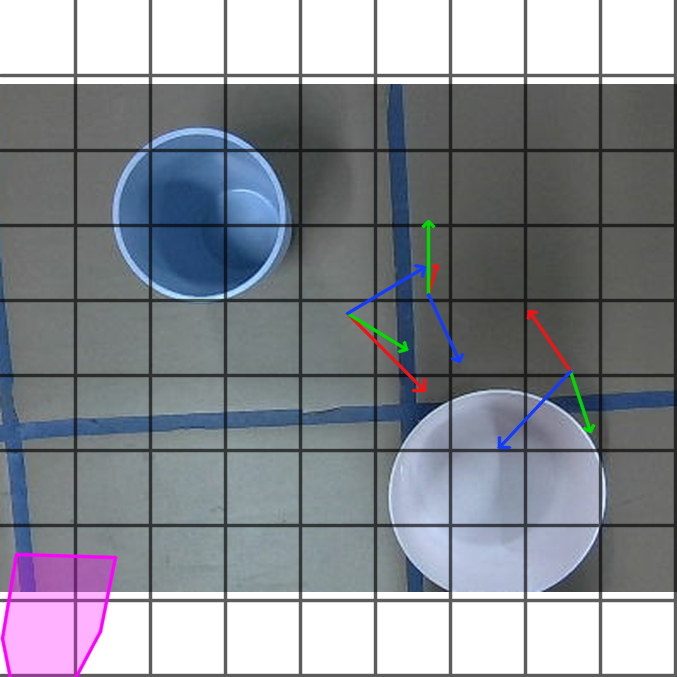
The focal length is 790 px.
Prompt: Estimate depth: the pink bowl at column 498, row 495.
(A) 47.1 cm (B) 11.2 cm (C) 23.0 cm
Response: (A)

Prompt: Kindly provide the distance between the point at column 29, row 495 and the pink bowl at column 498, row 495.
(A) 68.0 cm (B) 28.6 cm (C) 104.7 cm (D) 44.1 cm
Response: (B)

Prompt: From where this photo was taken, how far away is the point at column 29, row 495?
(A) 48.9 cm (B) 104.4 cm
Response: (A)

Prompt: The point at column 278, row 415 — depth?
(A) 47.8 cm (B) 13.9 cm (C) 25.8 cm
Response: (A)

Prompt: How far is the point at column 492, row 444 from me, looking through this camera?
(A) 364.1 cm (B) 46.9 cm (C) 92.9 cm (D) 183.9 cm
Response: (B)

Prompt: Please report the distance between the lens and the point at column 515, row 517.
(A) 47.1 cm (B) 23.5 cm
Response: (A)

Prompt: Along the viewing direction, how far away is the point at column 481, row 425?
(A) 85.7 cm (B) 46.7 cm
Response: (B)

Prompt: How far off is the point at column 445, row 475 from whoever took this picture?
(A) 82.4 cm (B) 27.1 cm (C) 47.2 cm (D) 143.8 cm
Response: (C)

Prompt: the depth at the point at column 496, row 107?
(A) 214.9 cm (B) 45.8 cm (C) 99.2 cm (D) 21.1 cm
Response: (B)

